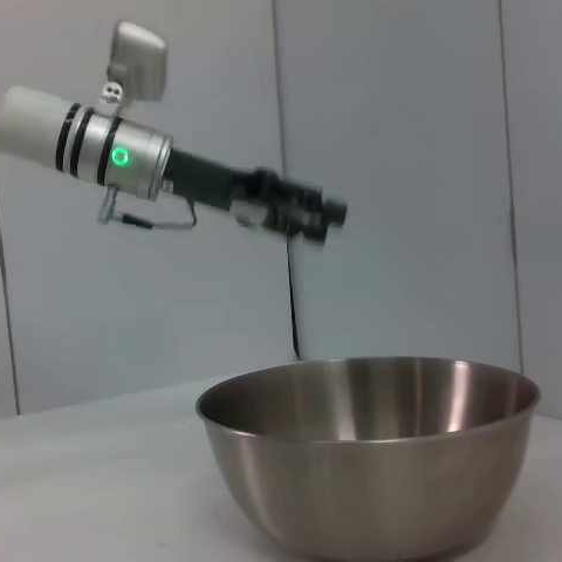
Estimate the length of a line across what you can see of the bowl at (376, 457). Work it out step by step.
True size ≈ 17.9 cm
Edges: (216, 458), (522, 458)
Apparent size = 522 - 216 = 306 px
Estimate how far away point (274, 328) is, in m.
1.047
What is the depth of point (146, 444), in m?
0.710
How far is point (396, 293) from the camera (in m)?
0.857
